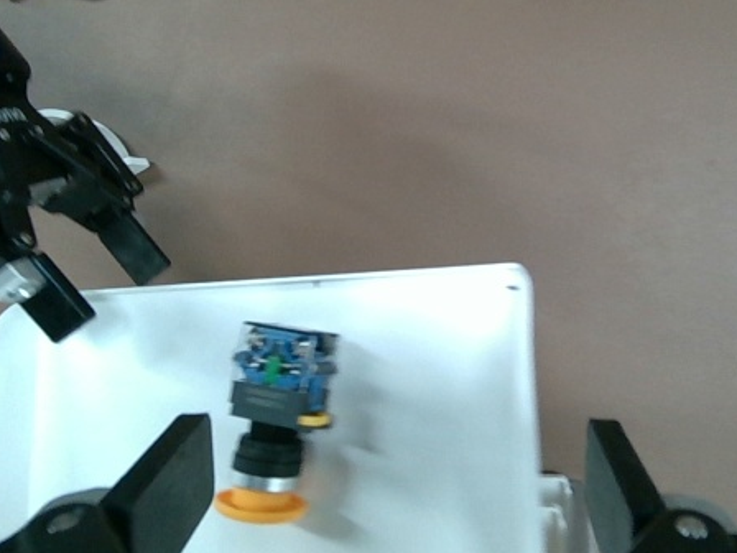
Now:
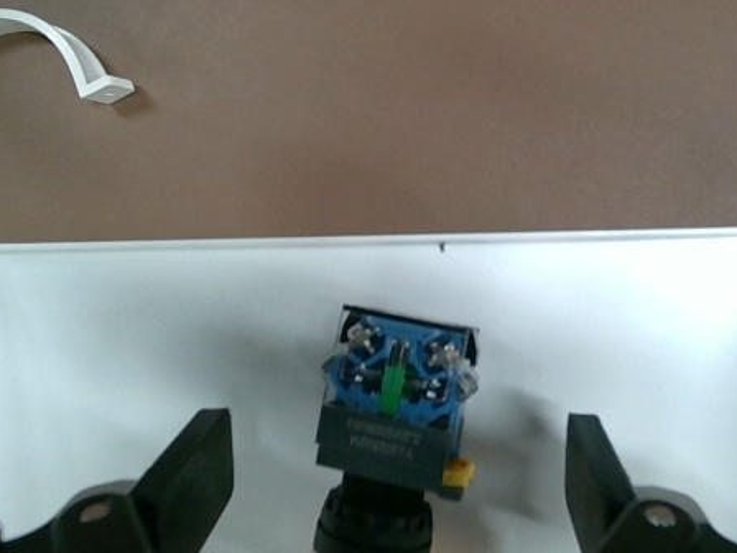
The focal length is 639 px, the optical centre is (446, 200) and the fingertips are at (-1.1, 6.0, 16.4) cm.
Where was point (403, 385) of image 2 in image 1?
[278, 367]
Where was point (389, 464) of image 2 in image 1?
[270, 413]
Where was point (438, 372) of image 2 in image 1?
[298, 358]
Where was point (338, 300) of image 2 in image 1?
[248, 318]
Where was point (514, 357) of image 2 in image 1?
[363, 356]
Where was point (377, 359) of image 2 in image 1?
[264, 352]
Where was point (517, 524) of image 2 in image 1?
[363, 456]
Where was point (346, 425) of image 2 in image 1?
[244, 391]
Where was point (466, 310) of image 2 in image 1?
[332, 322]
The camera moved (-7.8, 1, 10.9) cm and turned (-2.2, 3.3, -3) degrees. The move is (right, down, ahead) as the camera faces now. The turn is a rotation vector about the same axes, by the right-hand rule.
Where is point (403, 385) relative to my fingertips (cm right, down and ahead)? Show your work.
Match in image 1: (278, 367)
Lens distortion: small
Corrected for the turn = (278, 367) rotated by (2.2, -3.3, 3) degrees = (232, 334)
Shift in x = 232 - 403 = -171 px
Pixels from centre = 232 - 446 = -214 px
Depth = (focal length × move right - pixels from centre × move ahead) / shift = (639 × (-7.8) - (-214) × 10.9) / (-171) = (-4984.2 - (-2332.6)) / (-171) = -2651.6 / (-171) = 15.5 cm
Right of the camera = (x - centre x) × depth / focal length = (403 - 446) × 15.5 / 639 = -1.0 cm
Down from the camera = (y - centre y) × depth / focal length = (385 - 200) × 15.5 / 639 = 4.5 cm
From the fingertips = (right, down, depth) - fingertips = (-1.0, 4.5, 15.5) - (-1.1, 6.0, 16.4) = (0.1, -1.5, -0.9) cm
If I closed now, would that point be between the fingertips? maybe
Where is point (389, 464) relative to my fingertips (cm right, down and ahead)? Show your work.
Match in image 1: (270, 413)
Lens distortion: small
Corrected for the turn = (270, 413) rotated by (2.2, -3.3, 3) degrees = (222, 379)
Shift in x = 222 - 389 = -167 px
Pixels from centre = 222 - 446 = -224 px
Depth = (focal length × move right - pixels from centre × move ahead) / shift = (639 × (-7.8) - (-224) × 10.9) / (-167) = (-4984.2 - (-2441.6)) / (-167) = -2542.6 / (-167) = 15.2 cm
Right of the camera = (x - centre x) × depth / focal length = (389 - 446) × 15.2 / 639 = -1.4 cm
Down from the camera = (y - centre y) × depth / focal length = (464 - 200) × 15.2 / 639 = 6.3 cm
From the fingertips = (right, down, depth) - fingertips = (-1.4, 6.3, 15.2) - (-1.1, 6.0, 16.4) = (-0.3, 0.3, -1.2) cm
If I closed now, would that point be between the fingertips? yes
